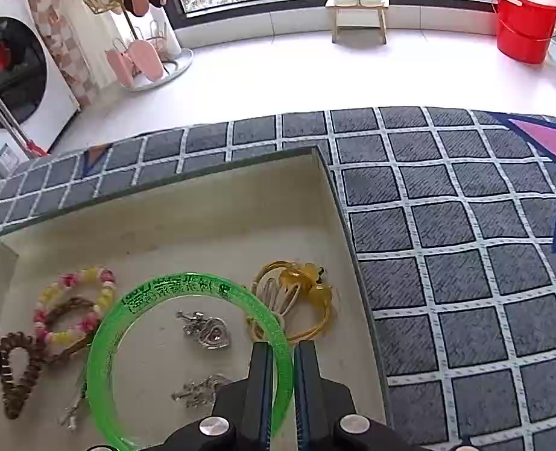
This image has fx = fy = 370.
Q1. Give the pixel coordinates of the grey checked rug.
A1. (x=501, y=301)

